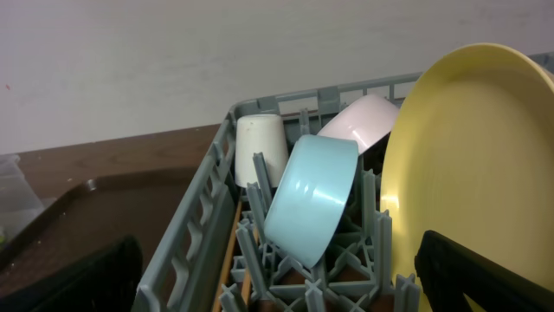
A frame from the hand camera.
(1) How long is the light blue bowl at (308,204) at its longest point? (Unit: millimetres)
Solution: 99
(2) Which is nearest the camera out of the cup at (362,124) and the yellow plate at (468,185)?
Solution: yellow plate
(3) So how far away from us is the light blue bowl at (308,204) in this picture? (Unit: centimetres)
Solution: 20.5
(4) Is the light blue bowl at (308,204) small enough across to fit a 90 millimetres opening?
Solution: Yep.
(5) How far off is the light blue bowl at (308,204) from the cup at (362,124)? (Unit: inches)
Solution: 4.9
